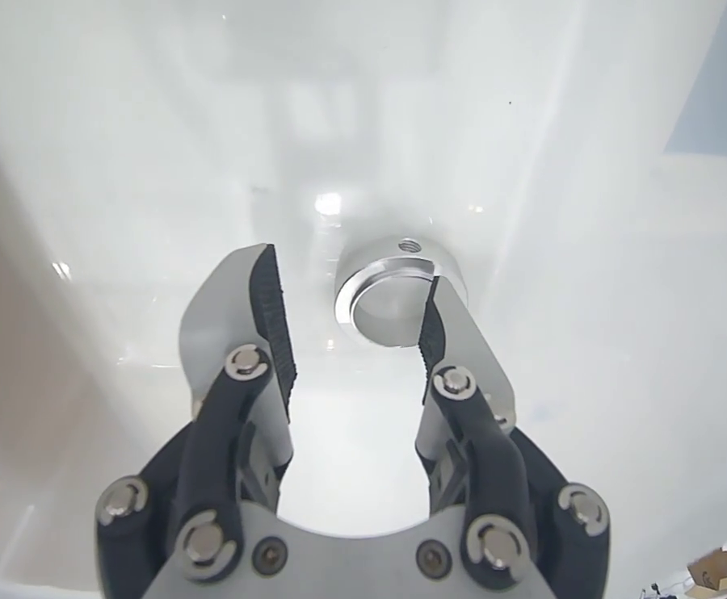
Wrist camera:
Q: I need to know: is the spot at pixel (190,173) nearer the camera than the spot at pixel (489,291) is?
A: yes
Q: When you look at this photo, can you tell me which of the two, the spot at pixel (704,48) or the spot at pixel (590,367), is positioned farther away from the camera that took it?
A: the spot at pixel (590,367)
Q: Would the spot at pixel (229,398) be farther from the viewpoint than the spot at pixel (68,357)?
A: no
Q: Distance of the spot at pixel (338,131) from the lens?
A: about 11 centimetres
Q: What's the as-the-crow-flies distance from the spot at pixel (489,291) to the spot at pixel (190,173)?
A: about 12 centimetres
Q: Q: distance between the spot at pixel (590,367) and the spot at pixel (704,48)?
A: about 14 centimetres
